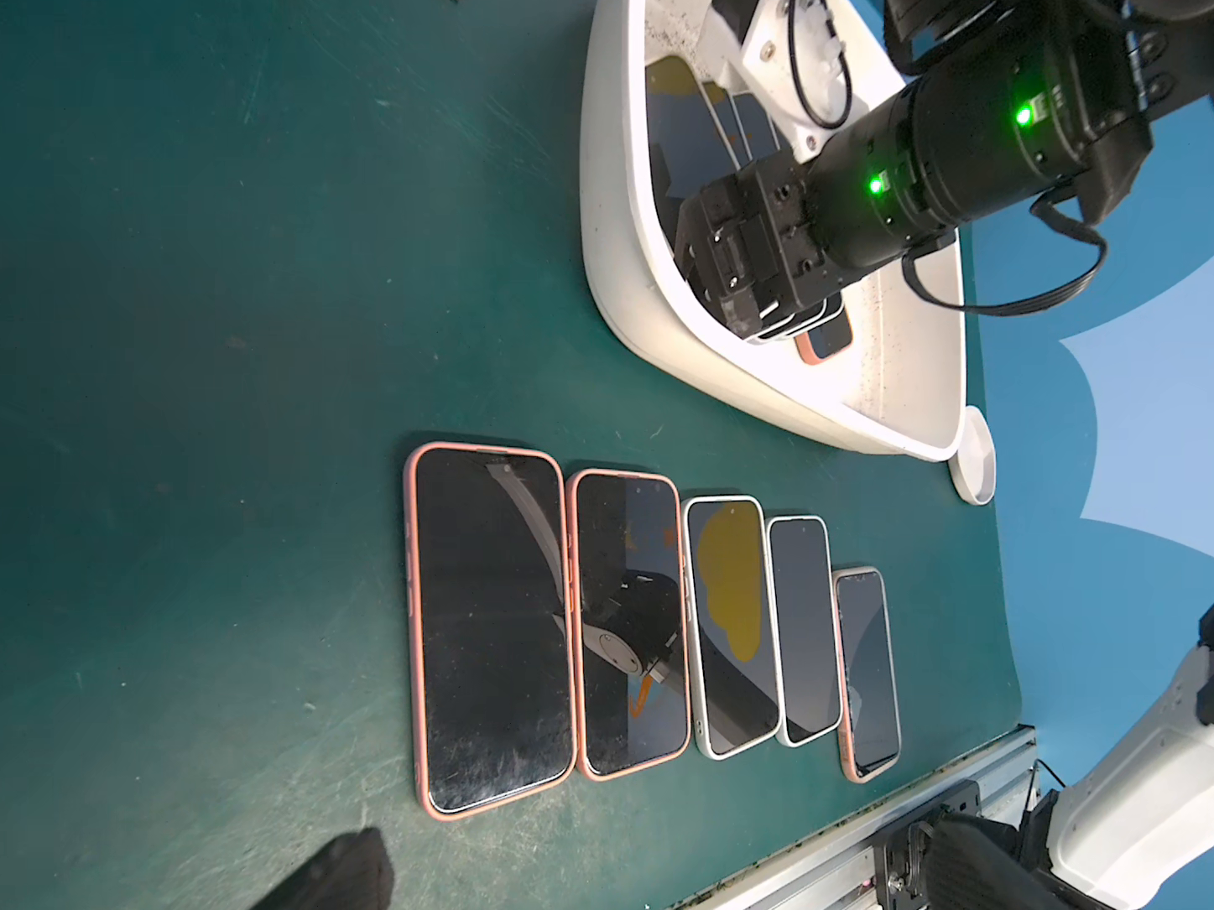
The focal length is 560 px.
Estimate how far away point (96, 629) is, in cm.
17.4
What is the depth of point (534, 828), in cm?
26.4
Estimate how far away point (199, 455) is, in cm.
19.4
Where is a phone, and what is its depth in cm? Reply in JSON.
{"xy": [483, 498], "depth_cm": 25.4}
